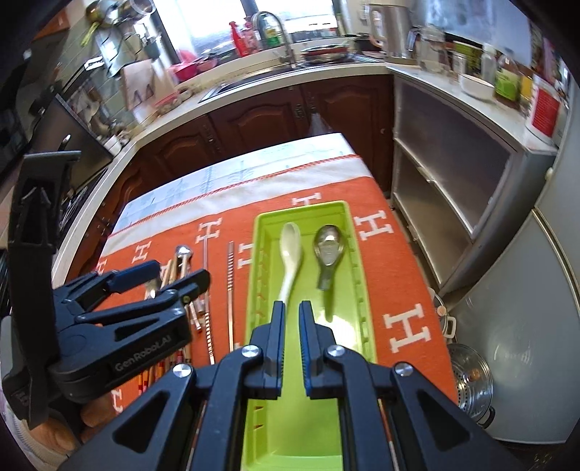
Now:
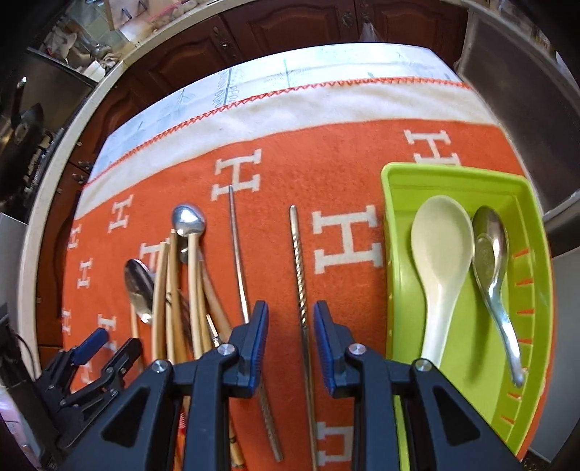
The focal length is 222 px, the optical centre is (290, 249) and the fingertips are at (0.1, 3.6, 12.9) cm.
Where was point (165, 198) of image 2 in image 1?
[171, 243]
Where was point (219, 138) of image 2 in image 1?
[201, 212]
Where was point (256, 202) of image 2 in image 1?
[216, 242]
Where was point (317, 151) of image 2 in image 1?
[246, 216]
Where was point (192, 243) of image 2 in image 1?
[184, 261]
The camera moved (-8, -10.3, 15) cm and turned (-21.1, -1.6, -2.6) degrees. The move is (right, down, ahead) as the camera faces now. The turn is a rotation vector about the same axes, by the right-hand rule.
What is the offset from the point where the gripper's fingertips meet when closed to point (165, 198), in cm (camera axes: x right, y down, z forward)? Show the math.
In image 1: (171, 243)
Lens distortion: too large to triangulate
Depth ≈ 19.9 cm
Right of the camera ≈ -13.0 cm
Down from the camera ≈ -5.3 cm
Offset = (right, down, depth) - fingertips = (-13.0, -5.3, 19.9) - (0.1, 3.6, 12.9) = (-13.1, -8.9, 7.0) cm
Would the fingertips close on that exact spot? no
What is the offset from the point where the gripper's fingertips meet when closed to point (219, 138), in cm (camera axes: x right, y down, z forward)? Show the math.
In image 1: (201, 212)
Lens distortion: too large to triangulate
Depth ≈ 20.1 cm
Right of the camera ≈ -7.4 cm
Down from the camera ≈ -11.5 cm
Offset = (right, down, depth) - fingertips = (-7.4, -11.5, 20.1) - (0.1, 3.6, 12.9) = (-7.5, -15.1, 7.2) cm
Would the fingertips close on that exact spot? no
